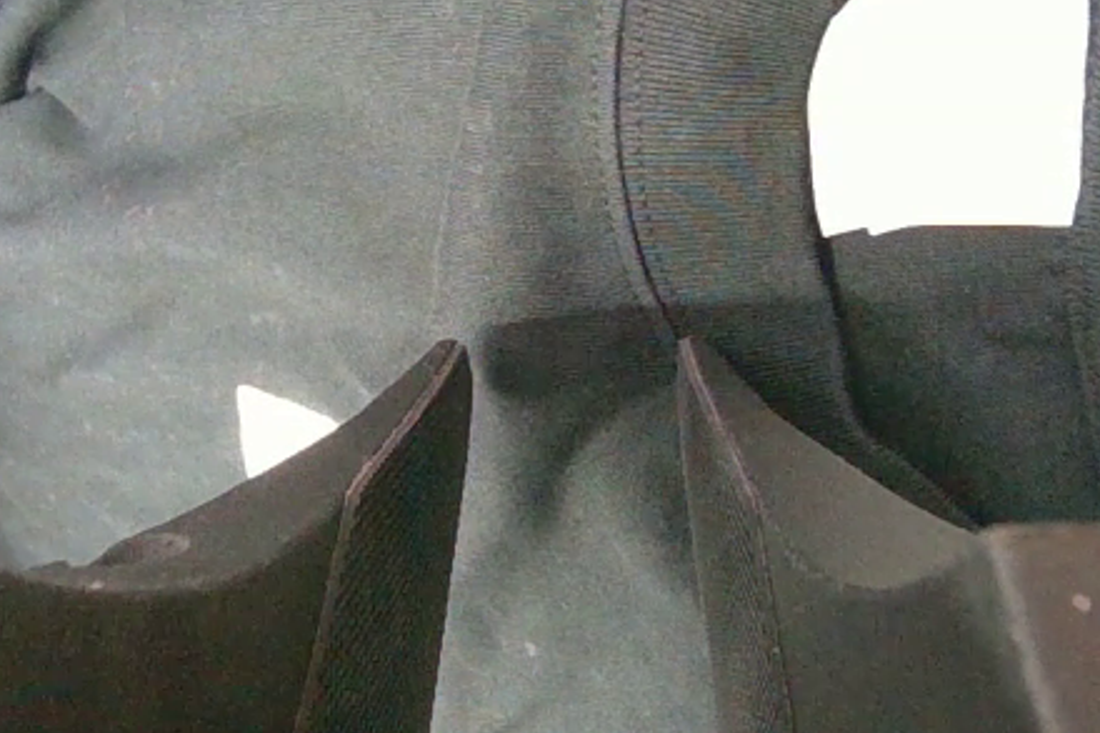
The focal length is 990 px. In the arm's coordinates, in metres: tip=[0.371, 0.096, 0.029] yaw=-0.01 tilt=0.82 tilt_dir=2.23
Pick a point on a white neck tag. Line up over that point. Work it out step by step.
White neck tag: at (953, 101)
Going straight down, the gripper lands at: (577, 357)
Gap right in the image ≈ 0.052 m
Gap up in the image ≈ 0.043 m
Image right, in the arm's axes = (cos(yaw), sin(yaw)) = (cos(-0.01), sin(-0.01)) = (1.000, -0.010)
Image up, in the arm's axes = (-sin(yaw), cos(yaw)) = (0.010, 1.000)
Move = gap right × image right + gap up × image up = 0.052 × (1.000, -0.010) + 0.043 × (0.010, 1.000) = (0.052, 0.042) m
New position = tip + move = (0.371, 0.096) + (0.052, 0.042) = (0.423, 0.138) m
Length of the move = √(0.052² + 0.042²) = 0.067 m
Lined up already (within 0.02 m)? 0.067 ≥ 0.02, so no
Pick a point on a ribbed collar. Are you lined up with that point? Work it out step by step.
Ribbed collar: at (728, 1)
Going straight down, the gripper lands at: (577, 357)
Gap right in the image ≈ 0.024 m
Gap up in the image ≈ 0.053 m
Image right, in the arm's axes = (cos(yaw), sin(yaw)) = (cos(-0.01), sin(-0.01)) = (1.000, -0.010)
Image up, in the arm's axes = (-sin(yaw), cos(yaw)) = (0.010, 1.000)
Move = gap right × image right + gap up × image up = 0.024 × (1.000, -0.010) + 0.053 × (0.010, 1.000) = (0.025, 0.053) m
New position = tip + move = (0.371, 0.096) + (0.025, 0.053) = (0.396, 0.149) m
Length of the move = √(0.025² + 0.053²) = 0.059 m
Lined up (within 0.02 m)? 0.059 ≥ 0.02, so no
